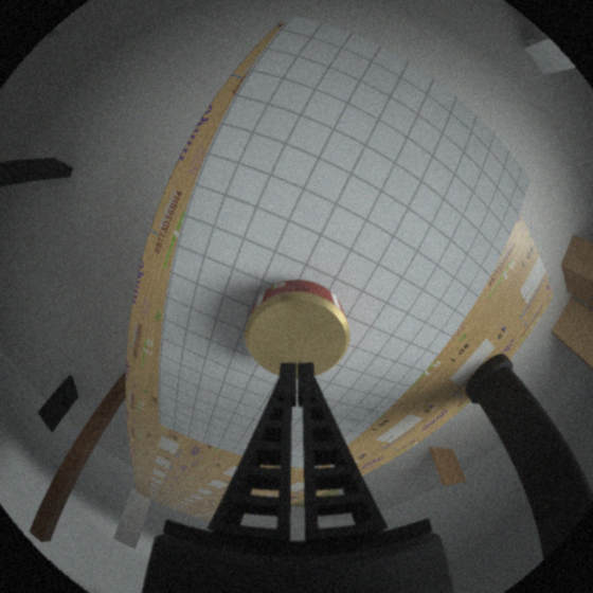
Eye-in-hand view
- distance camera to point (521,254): 169 mm.
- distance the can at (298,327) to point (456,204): 179 mm.
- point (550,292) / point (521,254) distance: 135 mm.
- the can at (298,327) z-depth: 167 mm.
